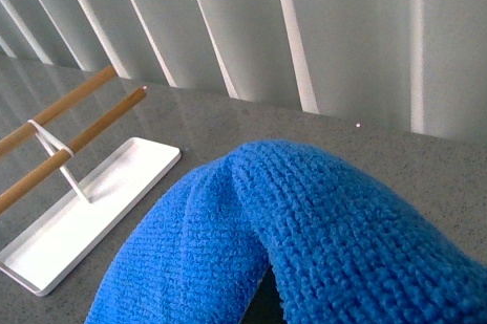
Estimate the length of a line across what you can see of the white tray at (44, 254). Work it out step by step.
True size ≈ 25.0 cm
Opposite edges: (16, 280), (154, 143)
Size in the image = √((154 − 16)² + (280 − 143)²) = 194 px
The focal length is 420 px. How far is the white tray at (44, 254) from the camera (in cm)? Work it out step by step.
Distance from the camera = focal length × true size ÷ size in the image = 420 × 25.0 ÷ 194 = 54.1 cm
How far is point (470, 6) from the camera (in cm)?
41.1
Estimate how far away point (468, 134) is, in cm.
51.4
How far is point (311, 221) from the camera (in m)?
0.07
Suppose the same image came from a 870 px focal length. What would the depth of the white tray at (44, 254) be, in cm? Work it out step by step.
Distance from the camera = focal length × true size ÷ size in the image = 870 × 25.0 ÷ 194 = 112.1 cm
